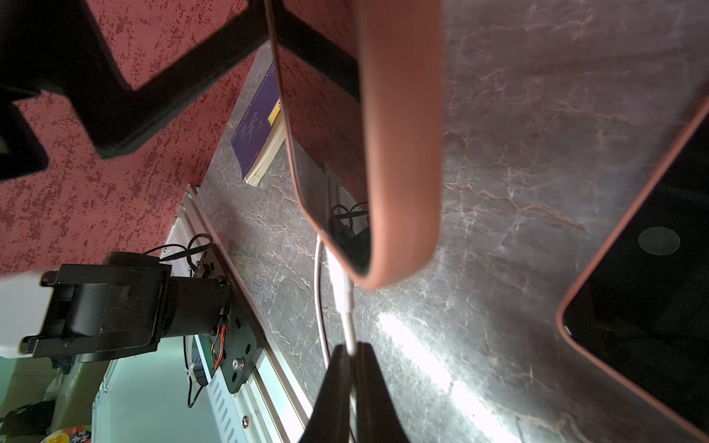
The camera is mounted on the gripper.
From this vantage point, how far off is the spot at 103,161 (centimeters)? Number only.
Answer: 43.9
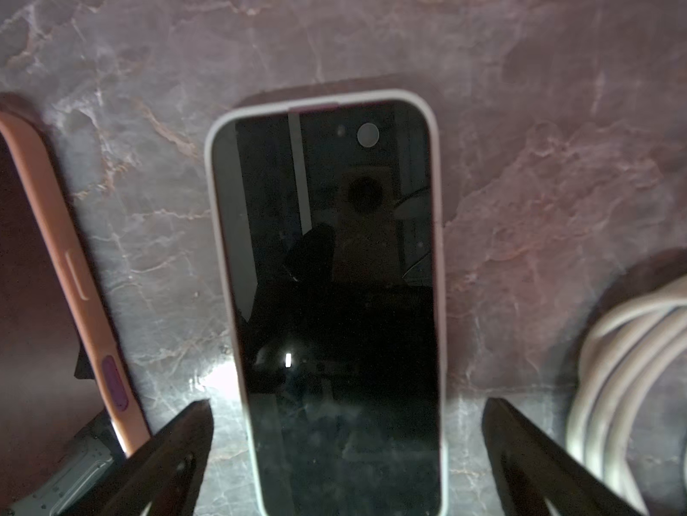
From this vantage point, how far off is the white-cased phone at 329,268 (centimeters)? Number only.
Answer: 10.2
